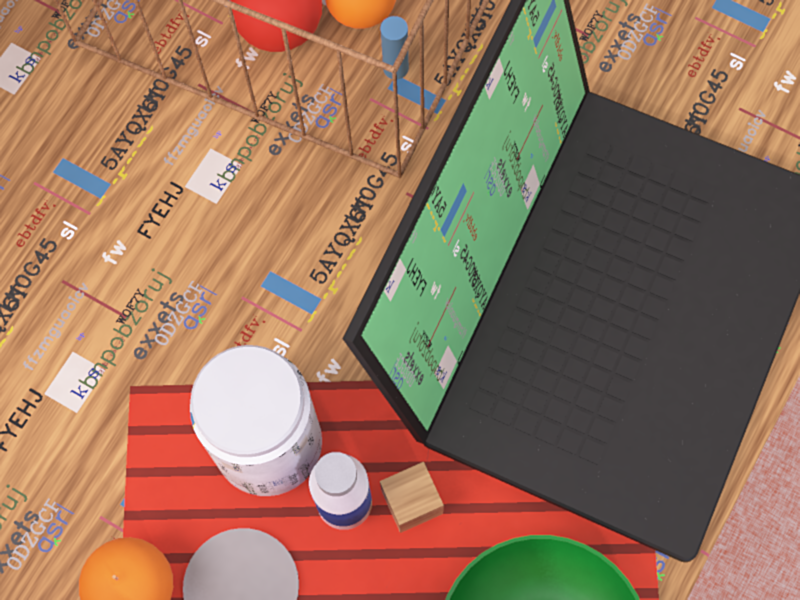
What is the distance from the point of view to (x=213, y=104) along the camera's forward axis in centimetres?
122.6

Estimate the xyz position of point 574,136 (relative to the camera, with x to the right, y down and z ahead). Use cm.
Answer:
(15.0, -14.1, 119.4)

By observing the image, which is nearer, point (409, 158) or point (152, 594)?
point (152, 594)

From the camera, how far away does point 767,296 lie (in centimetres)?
114.3

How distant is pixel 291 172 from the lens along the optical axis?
1.203 metres

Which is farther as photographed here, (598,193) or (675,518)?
(598,193)

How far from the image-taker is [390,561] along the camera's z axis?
42.94 inches

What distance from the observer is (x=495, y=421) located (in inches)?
43.84

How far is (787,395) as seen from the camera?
1.129 m

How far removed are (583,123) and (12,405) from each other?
0.537 metres

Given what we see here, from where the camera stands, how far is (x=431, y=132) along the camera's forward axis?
1.212 meters

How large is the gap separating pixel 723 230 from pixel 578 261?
126mm

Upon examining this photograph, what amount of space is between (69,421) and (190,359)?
110mm

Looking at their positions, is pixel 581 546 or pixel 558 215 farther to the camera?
pixel 558 215

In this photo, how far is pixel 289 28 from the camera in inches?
40.53

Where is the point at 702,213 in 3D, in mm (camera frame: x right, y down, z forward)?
(255, -73, 1168)

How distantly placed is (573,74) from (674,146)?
112mm

